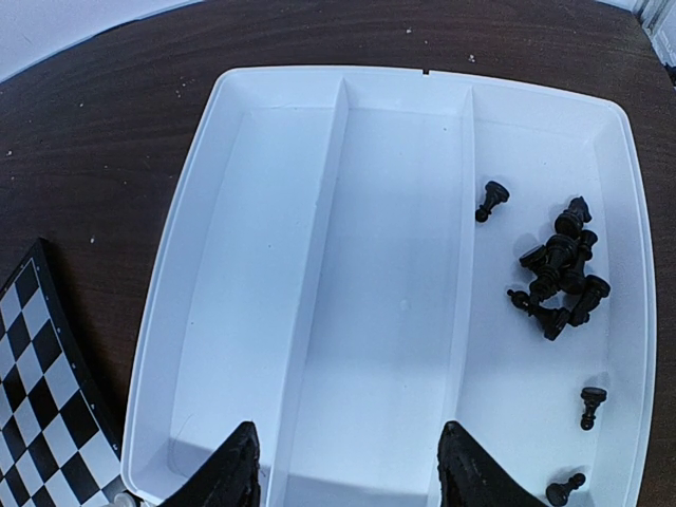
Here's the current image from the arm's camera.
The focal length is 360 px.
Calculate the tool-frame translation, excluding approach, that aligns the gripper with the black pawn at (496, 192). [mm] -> 86 right / 40 up
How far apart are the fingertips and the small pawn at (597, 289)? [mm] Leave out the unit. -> 163
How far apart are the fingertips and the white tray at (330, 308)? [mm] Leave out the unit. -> 108
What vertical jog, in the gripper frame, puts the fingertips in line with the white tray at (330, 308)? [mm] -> 22 down
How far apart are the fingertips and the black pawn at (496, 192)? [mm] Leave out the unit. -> 159
